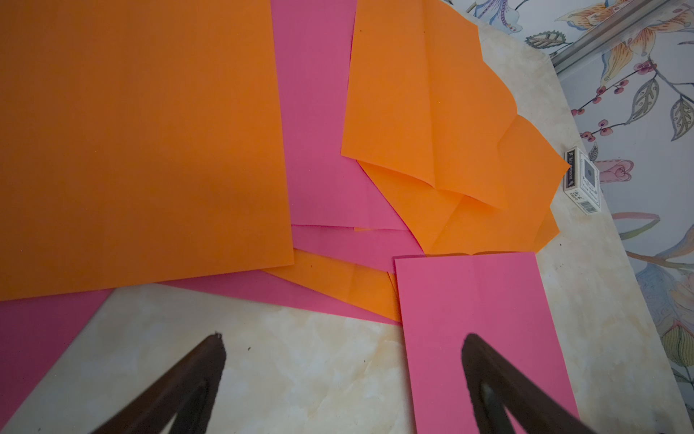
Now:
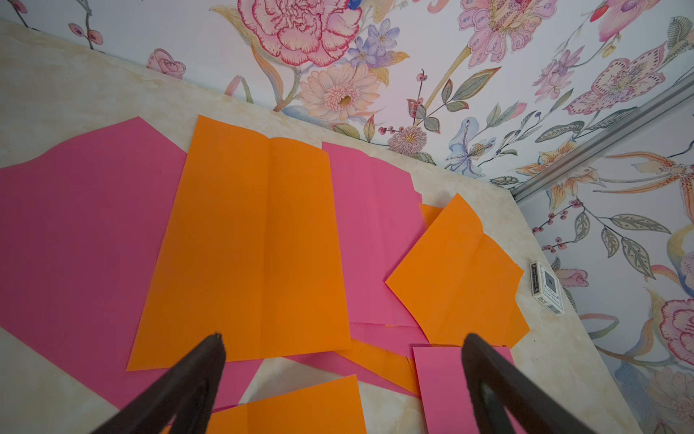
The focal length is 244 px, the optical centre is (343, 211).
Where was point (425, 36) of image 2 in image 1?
out of view
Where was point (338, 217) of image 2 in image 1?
[279, 59]
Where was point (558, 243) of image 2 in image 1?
[602, 128]
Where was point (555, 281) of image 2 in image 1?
[595, 172]
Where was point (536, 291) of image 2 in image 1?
[570, 184]
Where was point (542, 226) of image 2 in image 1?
[584, 107]
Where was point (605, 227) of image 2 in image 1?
[682, 97]
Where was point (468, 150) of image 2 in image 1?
out of view
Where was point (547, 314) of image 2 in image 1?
[578, 213]
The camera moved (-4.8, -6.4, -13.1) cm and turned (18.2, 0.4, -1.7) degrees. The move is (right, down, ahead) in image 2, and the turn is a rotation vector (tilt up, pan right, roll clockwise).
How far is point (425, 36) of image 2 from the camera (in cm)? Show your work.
Same point in image 1: out of view, so can't triangulate
Depth by eye ~ 37.4 cm
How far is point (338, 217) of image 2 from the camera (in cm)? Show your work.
Same point in image 1: (279, 59)
Lens distortion: small, but non-square pixels can throw off triangulation
Depth by eye ~ 37.9 cm
